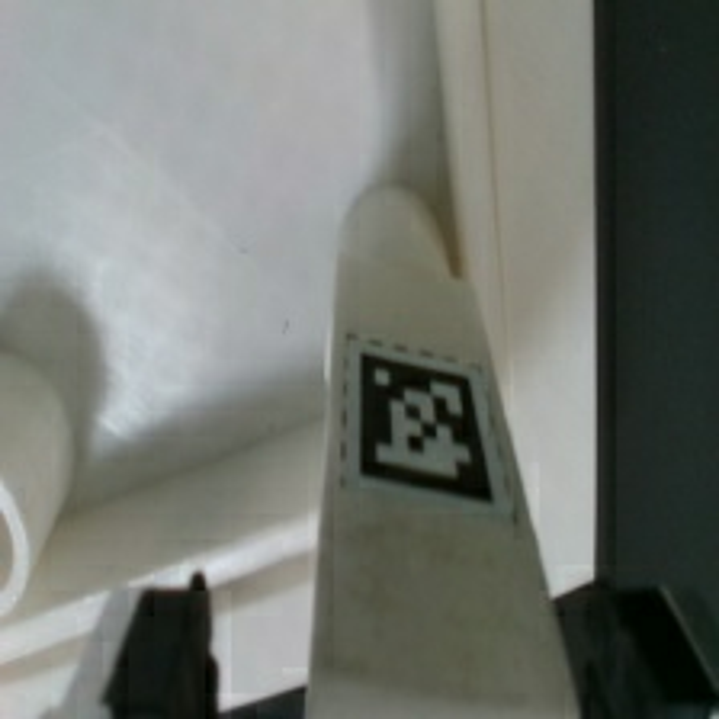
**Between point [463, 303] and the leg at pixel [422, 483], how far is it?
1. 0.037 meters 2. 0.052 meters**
1. 0.037 meters

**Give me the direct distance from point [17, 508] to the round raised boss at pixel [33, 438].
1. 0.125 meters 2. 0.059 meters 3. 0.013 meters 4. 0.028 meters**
3. 0.013 meters

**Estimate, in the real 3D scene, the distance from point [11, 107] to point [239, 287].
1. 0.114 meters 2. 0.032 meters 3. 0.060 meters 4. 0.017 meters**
3. 0.060 meters

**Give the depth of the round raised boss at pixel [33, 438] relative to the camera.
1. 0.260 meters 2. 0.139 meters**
2. 0.139 meters

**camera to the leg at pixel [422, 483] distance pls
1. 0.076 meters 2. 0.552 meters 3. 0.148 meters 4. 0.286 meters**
1. 0.076 meters

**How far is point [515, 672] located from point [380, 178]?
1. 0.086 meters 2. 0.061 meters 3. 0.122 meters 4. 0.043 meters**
1. 0.086 meters

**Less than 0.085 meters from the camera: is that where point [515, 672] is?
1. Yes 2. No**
1. Yes

